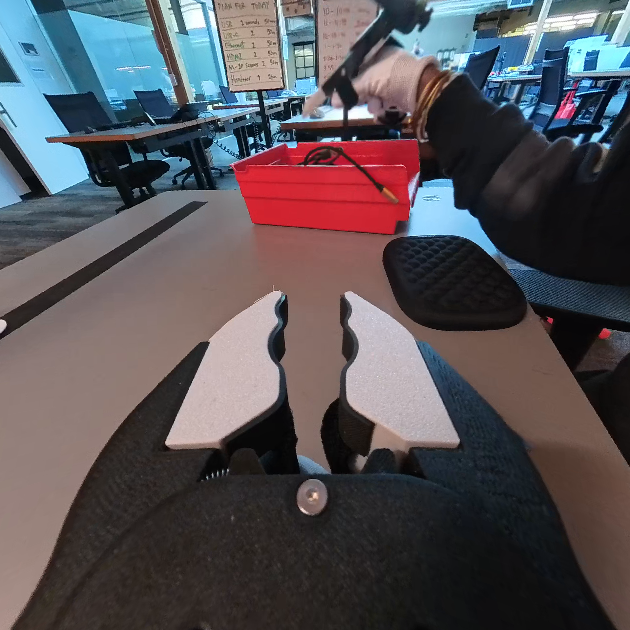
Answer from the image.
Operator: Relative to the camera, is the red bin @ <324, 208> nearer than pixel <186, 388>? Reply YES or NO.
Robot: NO.
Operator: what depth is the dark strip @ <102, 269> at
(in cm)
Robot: 40.7
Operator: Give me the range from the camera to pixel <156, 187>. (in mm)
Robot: 3596
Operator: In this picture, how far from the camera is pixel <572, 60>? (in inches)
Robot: 147.3
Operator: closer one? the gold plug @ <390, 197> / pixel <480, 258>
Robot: pixel <480, 258>
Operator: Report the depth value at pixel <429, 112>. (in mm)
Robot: 339
